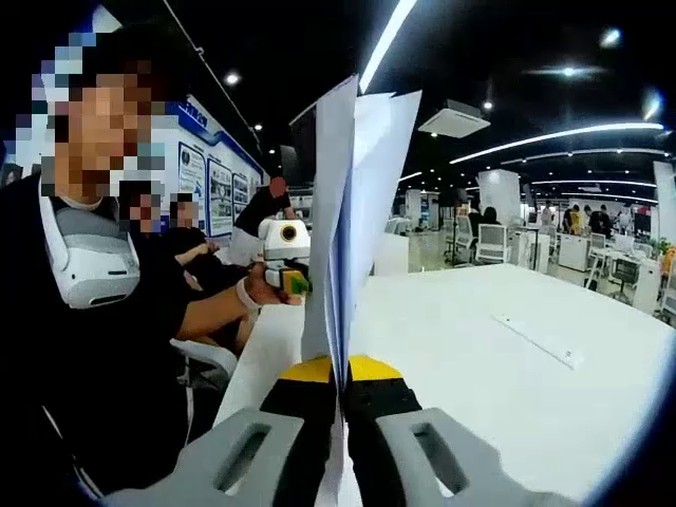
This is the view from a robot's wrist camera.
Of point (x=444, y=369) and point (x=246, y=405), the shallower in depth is point (x=246, y=405).
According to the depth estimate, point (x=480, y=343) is 12.7 in from the camera.
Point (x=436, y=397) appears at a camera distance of 10.7 in.
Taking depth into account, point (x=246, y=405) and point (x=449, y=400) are 12.3 in apart.
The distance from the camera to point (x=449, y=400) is 10.5 in.
